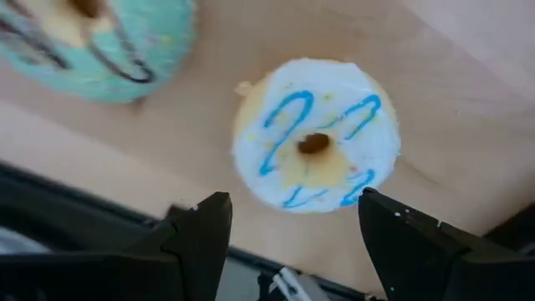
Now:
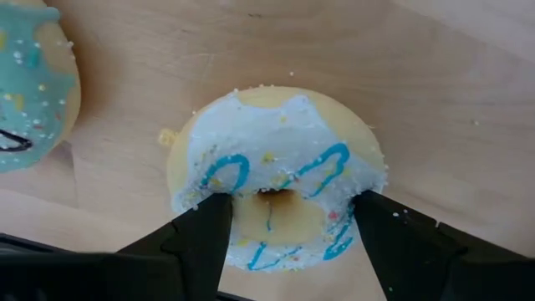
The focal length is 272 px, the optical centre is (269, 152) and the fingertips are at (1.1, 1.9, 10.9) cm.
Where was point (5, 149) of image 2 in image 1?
[134, 79]
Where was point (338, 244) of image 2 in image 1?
[354, 193]
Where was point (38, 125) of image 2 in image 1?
[168, 65]
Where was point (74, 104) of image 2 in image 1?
[187, 55]
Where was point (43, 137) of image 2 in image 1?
[164, 76]
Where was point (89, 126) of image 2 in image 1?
[181, 79]
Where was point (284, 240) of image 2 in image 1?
[316, 182]
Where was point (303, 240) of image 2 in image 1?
[329, 184]
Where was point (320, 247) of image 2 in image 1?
[340, 193]
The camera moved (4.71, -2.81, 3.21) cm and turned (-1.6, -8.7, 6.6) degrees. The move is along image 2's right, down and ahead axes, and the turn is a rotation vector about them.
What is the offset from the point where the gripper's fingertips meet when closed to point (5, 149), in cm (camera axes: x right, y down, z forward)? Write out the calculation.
In image 1: (134, 79)
Lens distortion: small
Corrected for the turn = (134, 79) rotated by (1.6, 8.7, -6.6) degrees = (174, 88)
Disparity in x = 174 - 5 = 169 px
Pixels from centre = 174 - 269 = -95 px
Depth = (focal length × move right - pixels from centre × move ahead) / disparity = (272 × 4.71 - (-95) × 3.21) / 169 = (1281.12 - (-304.95)) / 169 = 1586.07 / 169 = 9.4 cm
Right of the camera = (x - centre x) × depth / focal length = (5 - 269) × 9.4 / 272 = -9.1 cm
Down from the camera = (y - centre y) × depth / focal length = (149 - 152) × 9.4 / 272 = -0.1 cm
From the fingertips = (right, down, depth) - fingertips = (-9.1, -0.1, 9.4) - (1.1, 1.9, 10.9) = (-10.2, -2.0, -1.5) cm
Between the fingers? no
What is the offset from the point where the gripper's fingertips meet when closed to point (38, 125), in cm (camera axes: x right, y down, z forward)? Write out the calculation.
In image 1: (168, 65)
Lens distortion: small
Corrected for the turn = (168, 65) rotated by (1.6, 8.7, -6.6) degrees = (203, 70)
Disparity in x = 203 - 38 = 165 px
Pixels from centre = 203 - 269 = -66 px
Depth = (focal length × move right - pixels from centre × move ahead) / disparity = (272 × 4.71 - (-66) × 3.21) / 165 = (1281.12 - (-211.86)) / 165 = 1492.98 / 165 = 9.0 cm
Right of the camera = (x - centre x) × depth / focal length = (38 - 269) × 9.0 / 272 = -7.6 cm
Down from the camera = (y - centre y) × depth / focal length = (125 - 152) × 9.0 / 272 = -0.9 cm
From the fingertips = (right, down, depth) - fingertips = (-7.6, -0.9, 9.0) - (1.1, 1.9, 10.9) = (-8.7, -2.8, -1.9) cm
Between the fingers? no
